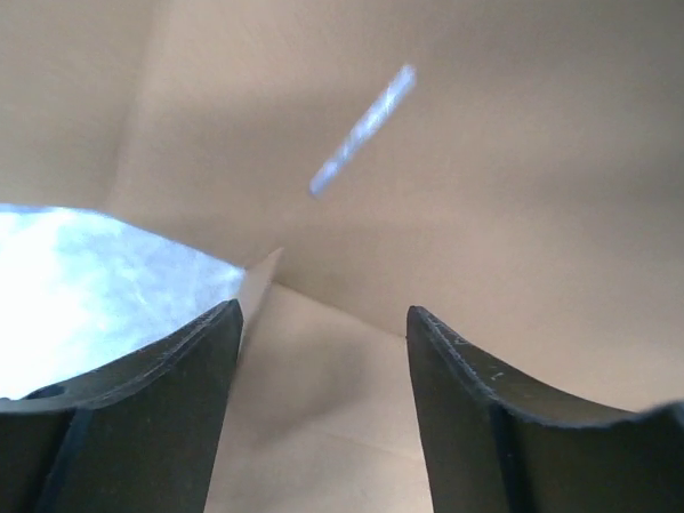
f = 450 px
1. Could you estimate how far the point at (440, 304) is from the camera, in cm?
23.3 centimeters, roughly.
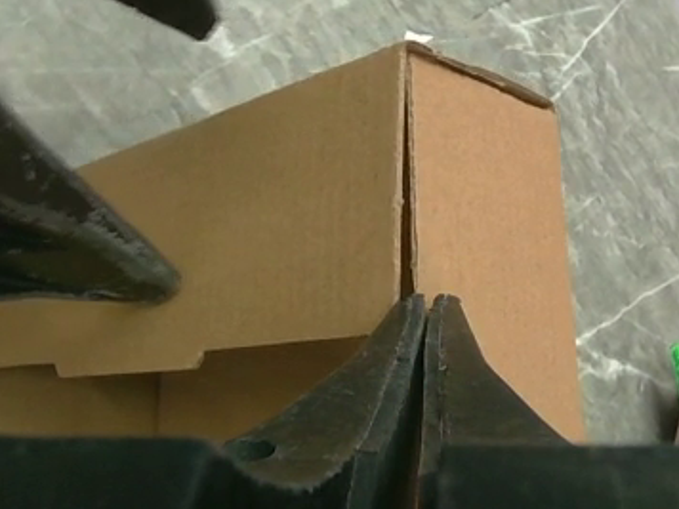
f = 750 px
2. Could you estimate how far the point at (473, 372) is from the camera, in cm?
10.0 centimeters, roughly.
